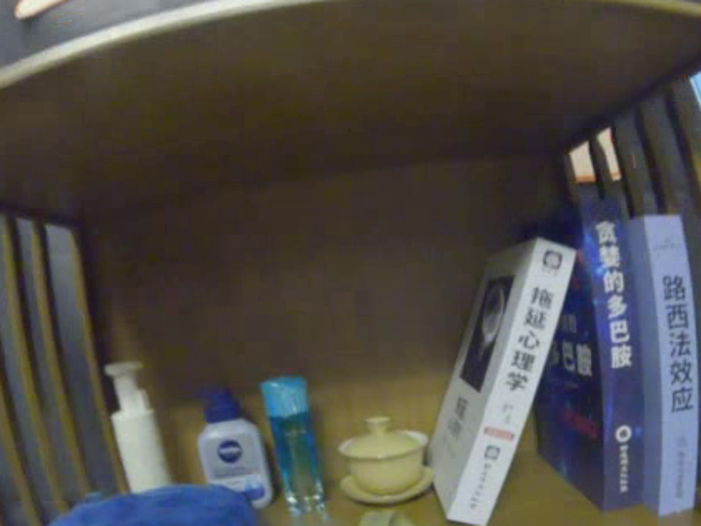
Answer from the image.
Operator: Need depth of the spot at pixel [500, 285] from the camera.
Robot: 46.7 cm
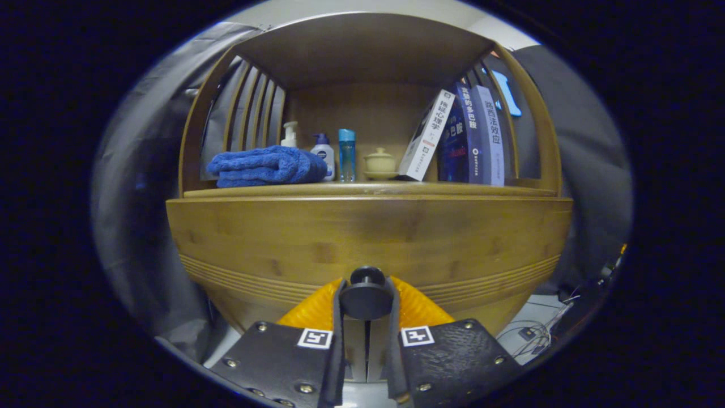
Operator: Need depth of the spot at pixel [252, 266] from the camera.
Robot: 15.6 cm
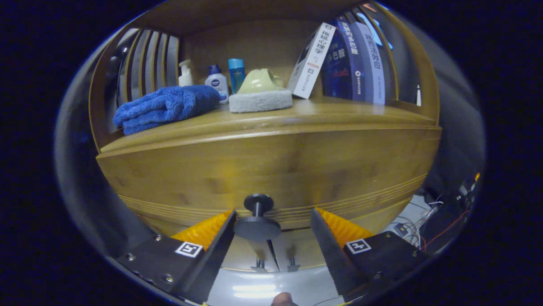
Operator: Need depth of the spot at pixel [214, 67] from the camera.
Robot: 31.3 cm
